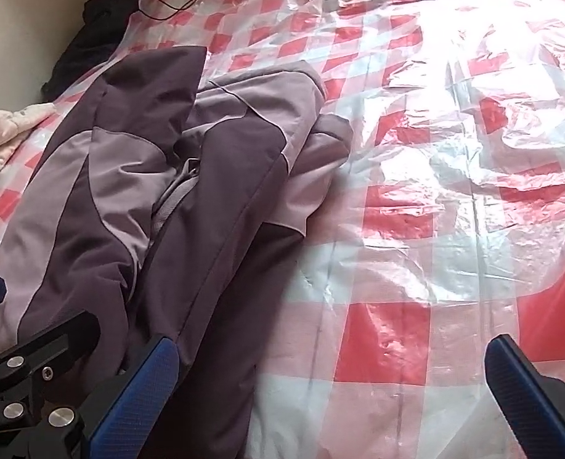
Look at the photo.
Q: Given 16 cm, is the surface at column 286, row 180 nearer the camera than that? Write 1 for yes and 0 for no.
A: 0
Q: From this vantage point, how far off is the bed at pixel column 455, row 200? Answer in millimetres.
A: 272 mm.
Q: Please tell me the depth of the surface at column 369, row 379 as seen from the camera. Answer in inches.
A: 8.1 in.
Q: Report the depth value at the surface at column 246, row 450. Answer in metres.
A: 0.203 m.
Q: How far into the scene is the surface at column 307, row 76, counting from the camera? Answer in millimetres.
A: 318 mm.
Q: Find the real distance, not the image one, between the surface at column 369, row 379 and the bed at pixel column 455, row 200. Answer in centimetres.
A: 15.4 cm.
